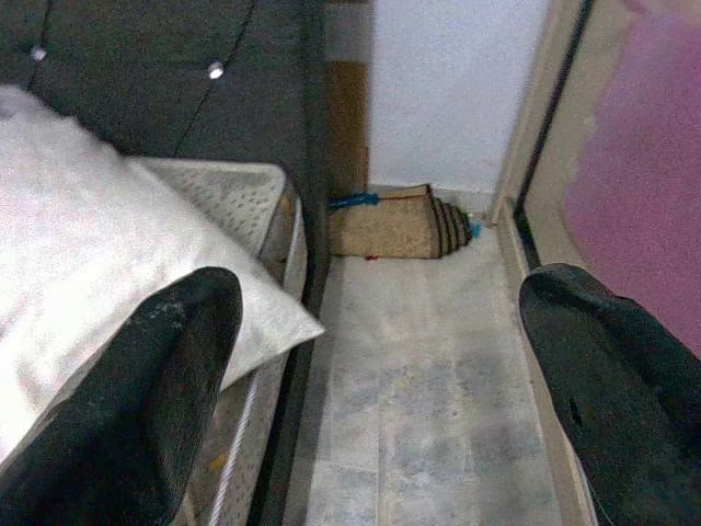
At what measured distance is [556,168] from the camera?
3.003 ft

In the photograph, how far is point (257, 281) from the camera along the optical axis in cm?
44.5

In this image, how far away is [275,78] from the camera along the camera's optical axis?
0.649 m

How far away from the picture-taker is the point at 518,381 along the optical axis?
91.1 cm

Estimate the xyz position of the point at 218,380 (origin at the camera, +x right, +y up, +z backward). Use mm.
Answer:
(-28, -24, -92)

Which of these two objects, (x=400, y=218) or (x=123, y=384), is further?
(x=400, y=218)

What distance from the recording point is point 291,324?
467 mm

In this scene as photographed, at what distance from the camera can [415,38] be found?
3.157 feet

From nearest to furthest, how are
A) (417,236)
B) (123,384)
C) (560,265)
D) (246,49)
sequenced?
(123,384), (560,265), (246,49), (417,236)

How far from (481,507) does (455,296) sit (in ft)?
1.485

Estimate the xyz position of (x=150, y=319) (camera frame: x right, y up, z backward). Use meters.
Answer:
(-0.032, -0.009, -0.070)

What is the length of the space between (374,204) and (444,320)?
360 mm

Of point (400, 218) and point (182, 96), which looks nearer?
point (182, 96)

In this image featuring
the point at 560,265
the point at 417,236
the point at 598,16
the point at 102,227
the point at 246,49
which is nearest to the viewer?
the point at 560,265

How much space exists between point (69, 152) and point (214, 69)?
24.9 centimetres

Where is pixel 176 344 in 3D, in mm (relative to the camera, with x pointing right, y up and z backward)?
(-26, -12, -66)

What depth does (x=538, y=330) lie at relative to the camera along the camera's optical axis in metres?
0.095

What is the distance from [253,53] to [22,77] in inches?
14.24

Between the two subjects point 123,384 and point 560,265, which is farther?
point 560,265

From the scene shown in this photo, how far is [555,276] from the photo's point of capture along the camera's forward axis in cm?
9.1

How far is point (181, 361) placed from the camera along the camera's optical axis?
0.068 meters

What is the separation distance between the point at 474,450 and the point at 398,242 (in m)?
0.504

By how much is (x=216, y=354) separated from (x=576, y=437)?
6.9 centimetres
